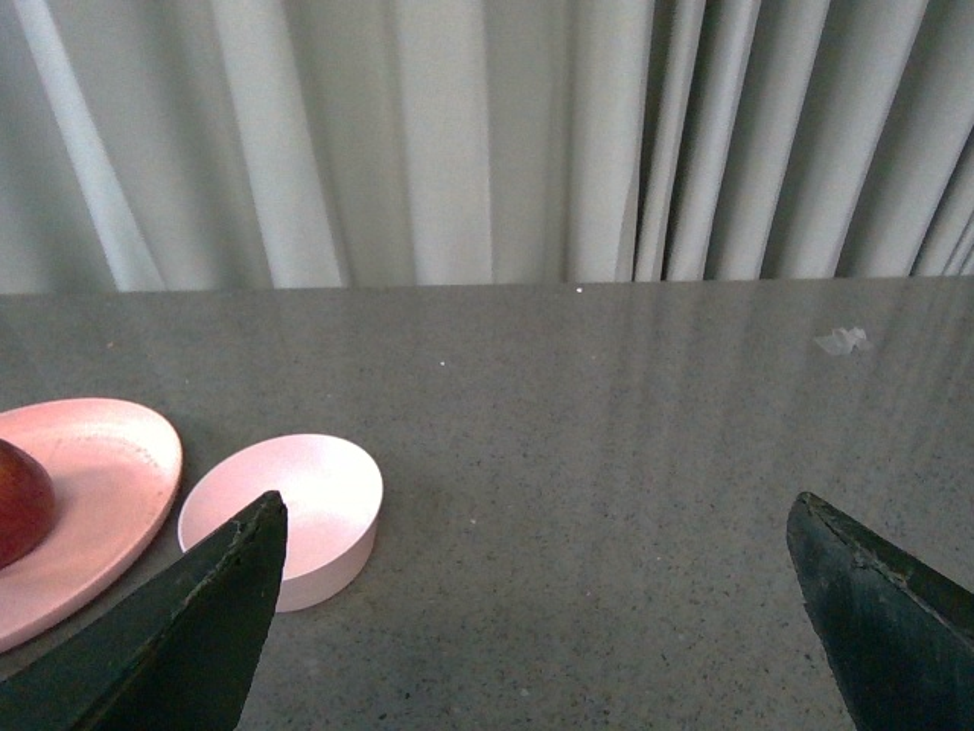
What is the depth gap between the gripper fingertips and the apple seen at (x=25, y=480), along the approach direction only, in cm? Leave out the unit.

21.5

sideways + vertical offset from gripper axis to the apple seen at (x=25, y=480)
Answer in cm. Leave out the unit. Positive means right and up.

(-29.8, -17.7)

